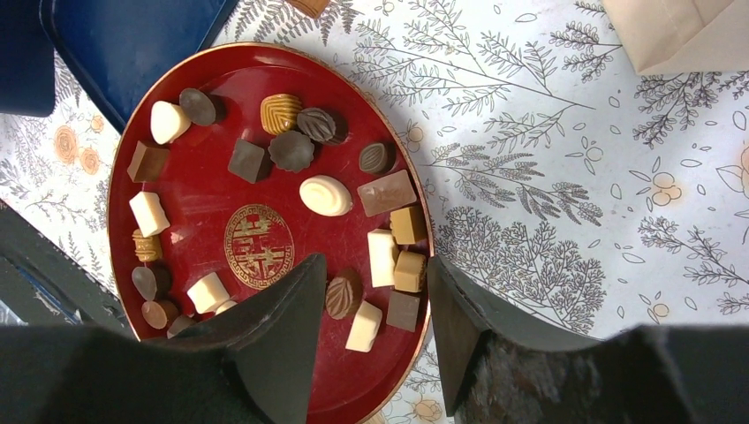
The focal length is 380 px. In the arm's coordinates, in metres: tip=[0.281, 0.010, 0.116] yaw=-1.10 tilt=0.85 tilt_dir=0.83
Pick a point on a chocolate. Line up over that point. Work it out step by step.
Chocolate: at (386, 194)
Spot straight below the gripper: (433, 233)
Gap right in the picture ≈ -0.031 m
Gap up in the picture ≈ 0.023 m
Picture right, in the arm's axes = (cos(yaw), sin(yaw)) = (cos(-1.10), sin(-1.10)) = (0.454, -0.891)
Picture up, in the arm's axes = (-sin(yaw), cos(yaw)) = (0.891, 0.454)
Move = gap right × picture right + gap up × picture up = -0.031 × (0.454, -0.891) + 0.023 × (0.891, 0.454) = (0.006, 0.038) m
Target = tip + move = (0.281, 0.010) + (0.006, 0.038) = (0.287, 0.048) m
Distance to move = √(0.006² + 0.038²) = 0.038 m
Lined up to begin with (within 0.02 m)? 0.038 ≥ 0.02, so no
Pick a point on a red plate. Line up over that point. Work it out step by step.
Red plate: at (245, 71)
Spot straight below the gripper: (433, 233)
Gap right in the picture ≈ -0.150 m
Gap up in the picture ≈ 0.117 m
Picture right, in the arm's axes = (cos(yaw), sin(yaw)) = (cos(-1.10), sin(-1.10)) = (0.454, -0.891)
Picture up, in the arm's axes = (-sin(yaw), cos(yaw)) = (0.891, 0.454)
Move = gap right × picture right + gap up × picture up = -0.150 × (0.454, -0.891) + 0.117 × (0.891, 0.454) = (0.036, 0.187) m
Target = tip + move = (0.281, 0.010) + (0.036, 0.187) = (0.317, 0.197) m
Distance to move = √(0.036² + 0.187²) = 0.190 m
Lined up to begin with (within 0.02 m)? 0.190 ≥ 0.02, so no
